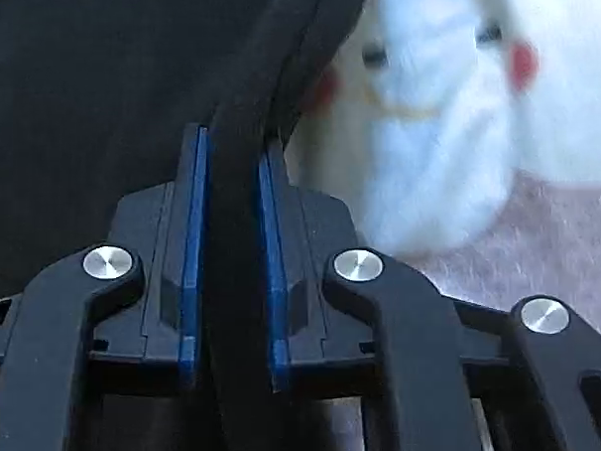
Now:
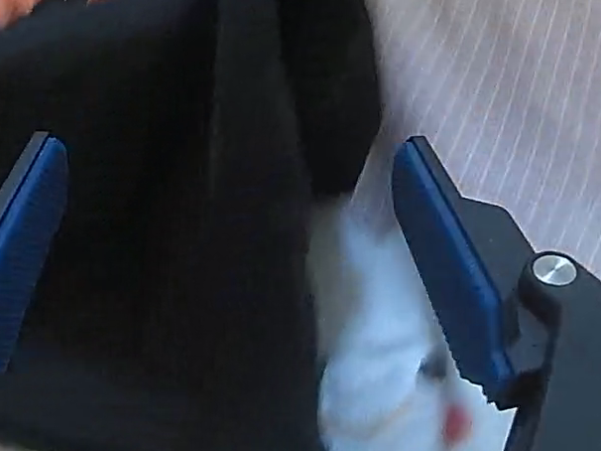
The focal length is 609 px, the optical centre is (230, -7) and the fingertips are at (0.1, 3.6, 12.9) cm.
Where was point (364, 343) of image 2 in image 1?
[421, 28]
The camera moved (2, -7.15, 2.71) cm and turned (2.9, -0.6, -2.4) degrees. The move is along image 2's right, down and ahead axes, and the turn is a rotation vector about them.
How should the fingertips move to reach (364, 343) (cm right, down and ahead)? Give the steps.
Same point in image 1: (421, 28)
Lens distortion: too large to triangulate
Depth ≈ 13.8 cm
Right of the camera ≈ 3.5 cm
Down from the camera ≈ 9.2 cm
Offset = (right, down, depth) - fingertips = (3.5, 9.2, 13.8) - (0.1, 3.6, 12.9) = (3.4, 5.6, 0.9) cm
Between the fingers? no
